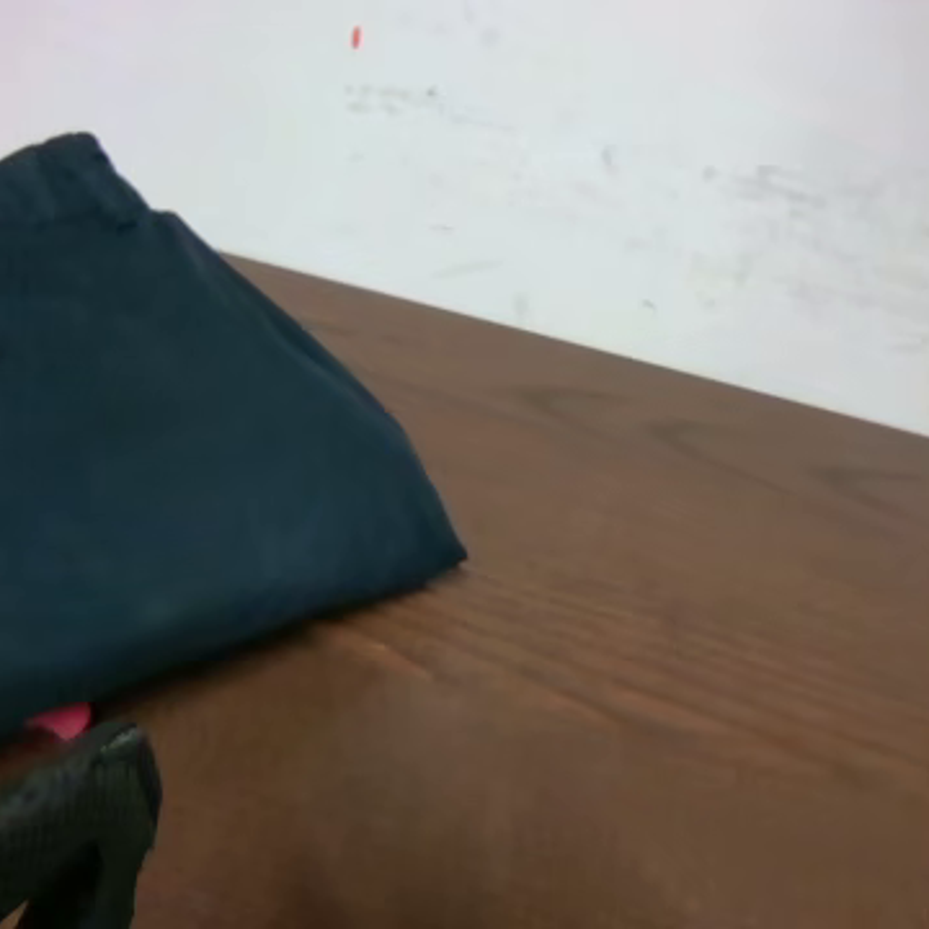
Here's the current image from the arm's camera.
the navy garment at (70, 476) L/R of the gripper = left
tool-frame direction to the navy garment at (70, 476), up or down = down
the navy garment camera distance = 25.1cm
